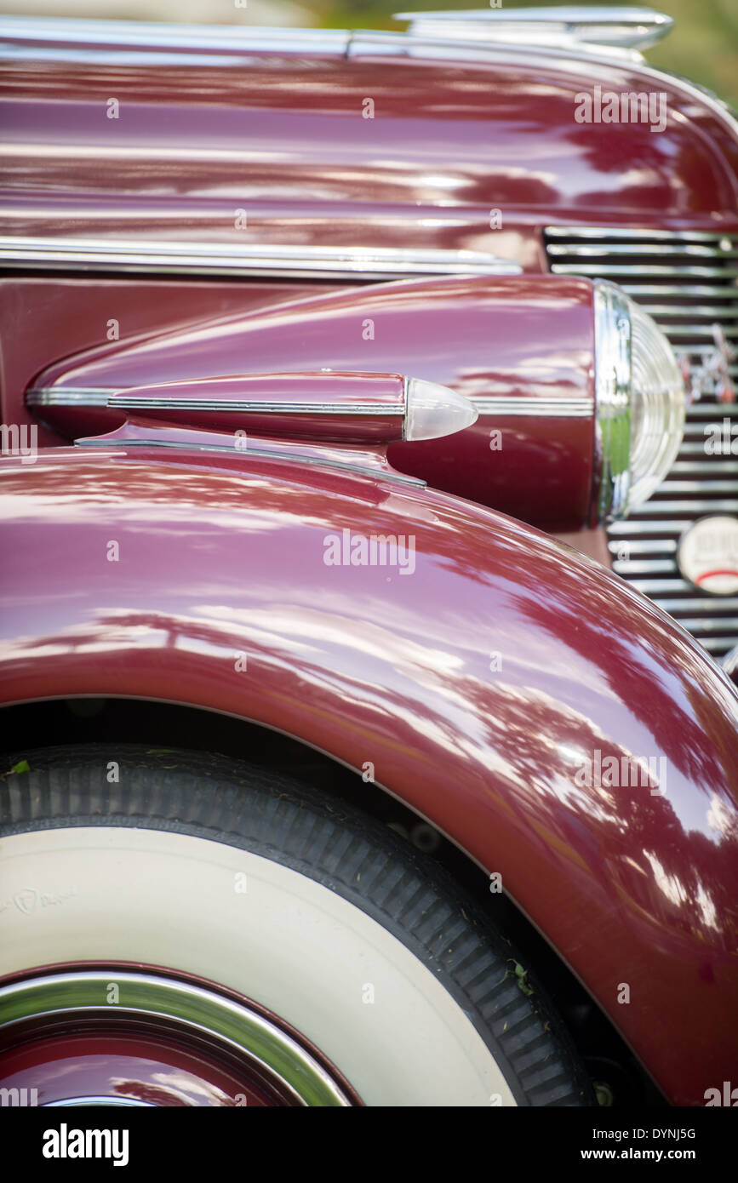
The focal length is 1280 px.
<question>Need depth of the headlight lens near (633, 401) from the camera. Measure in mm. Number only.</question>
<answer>1010</answer>
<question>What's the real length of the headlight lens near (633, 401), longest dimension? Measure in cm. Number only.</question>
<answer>17.3</answer>
